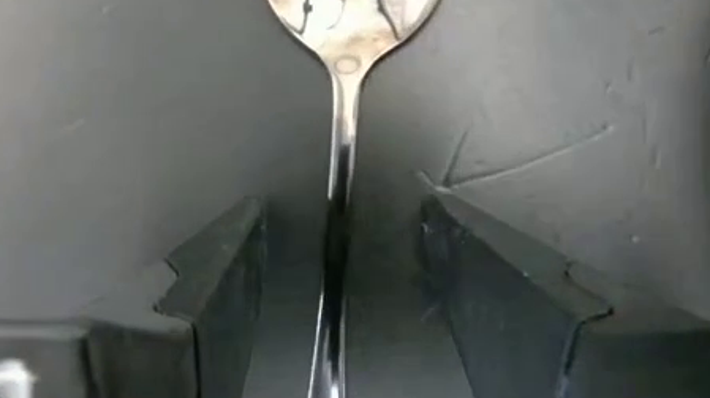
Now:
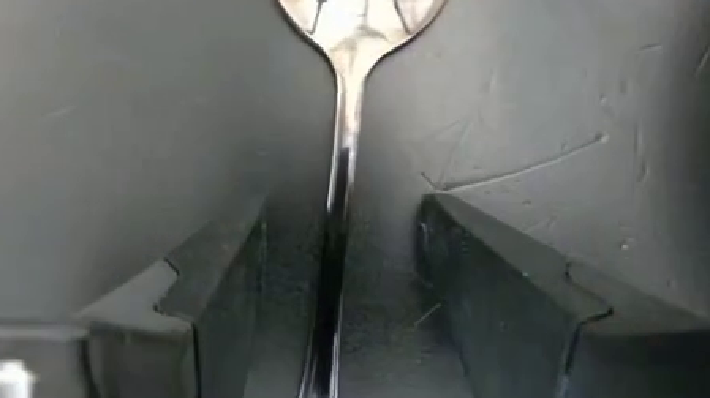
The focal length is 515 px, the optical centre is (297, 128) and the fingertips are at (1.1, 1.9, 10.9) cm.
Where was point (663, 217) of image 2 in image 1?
[675, 207]
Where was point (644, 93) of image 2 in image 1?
[652, 79]
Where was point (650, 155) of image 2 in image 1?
[661, 142]
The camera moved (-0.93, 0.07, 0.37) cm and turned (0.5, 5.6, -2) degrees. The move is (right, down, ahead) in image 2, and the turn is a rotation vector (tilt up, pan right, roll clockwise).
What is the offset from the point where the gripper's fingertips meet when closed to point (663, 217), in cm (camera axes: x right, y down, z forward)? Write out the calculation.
Same point in image 1: (675, 207)
Lens distortion: small
Without the rotation = (675, 207) rotated by (-0.5, -5.6, 2) degrees = (600, 218)
Parallax in x = 600 - 663 = -63 px
Pixels from centre = 600 - 297 = 303 px
Depth = (focal length * move right - pixels from centre * move ahead) / parallax = (515 * (-0.93) - 303 * 0.37) / (-63) = (-478.95 - 112.11) / (-63) = -591.06 / (-63) = 9.4 cm
Right of the camera = (x - centre x) * depth / focal length = (663 - 297) * 9.4 / 515 = 6.7 cm
Down from the camera = (y - centre y) * depth / focal length = (217 - 128) * 9.4 / 515 = 1.6 cm
Offset = (right, down, depth) - fingertips = (6.7, 1.6, 9.4) - (1.1, 1.9, 10.9) = (5.6, -0.3, -1.5) cm
Would closing now pinch that exact spot? no
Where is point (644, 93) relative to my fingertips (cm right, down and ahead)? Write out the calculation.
Same point in image 1: (652, 79)
Lens distortion: small
Without the rotation = (652, 79) rotated by (-0.5, -5.6, 2) degrees = (583, 97)
Parallax in x = 583 - 644 = -61 px
Pixels from centre = 583 - 297 = 286 px
Depth = (focal length * move right - pixels from centre * move ahead) / parallax = (515 * (-0.93) - 286 * 0.37) / (-61) = (-478.95 - 105.82) / (-61) = -584.77 / (-61) = 9.6 cm
Right of the camera = (x - centre x) * depth / focal length = (644 - 297) * 9.6 / 515 = 6.5 cm
Down from the camera = (y - centre y) * depth / focal length = (93 - 128) * 9.6 / 515 = -0.7 cm
Offset = (right, down, depth) - fingertips = (6.5, -0.7, 9.6) - (1.1, 1.9, 10.9) = (5.4, -2.6, -1.3) cm
Would closing now pinch that exact spot? no
